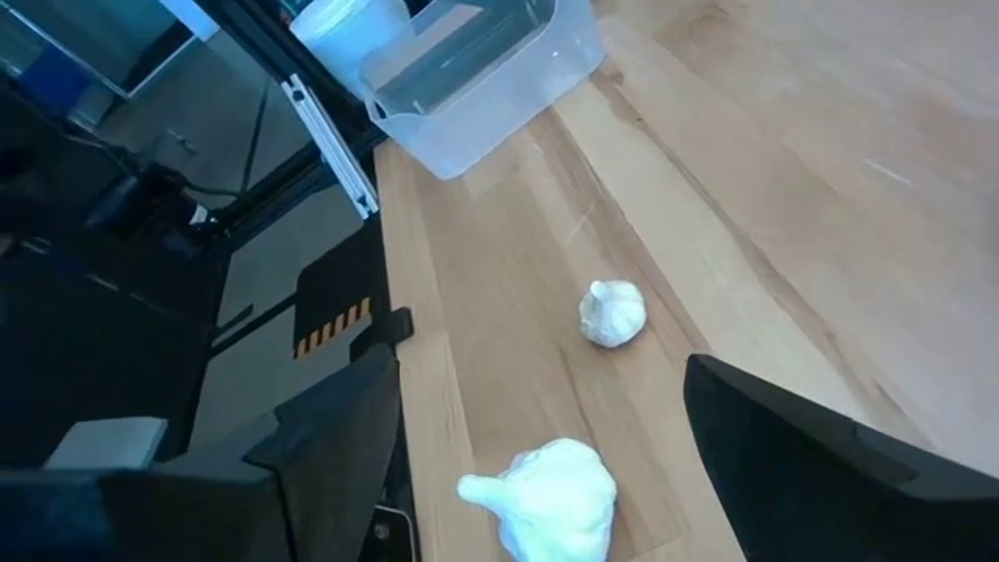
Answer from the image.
[request] How far apart are the small garlic bulb at (612, 306) and the large garlic bulb at (550, 498) in real space, point to point (inches)? A rough figure will do.
[reply] Estimated: 4 in.
[request] the small garlic bulb at (612, 306) broader than 3 in
Answer yes or no.
[reply] No
[request] Where along the depth axis is the small garlic bulb at (612, 306), counting from the camera (inches)? A rough figure will do.
[reply] The small garlic bulb at (612, 306) sits about 10 in away.
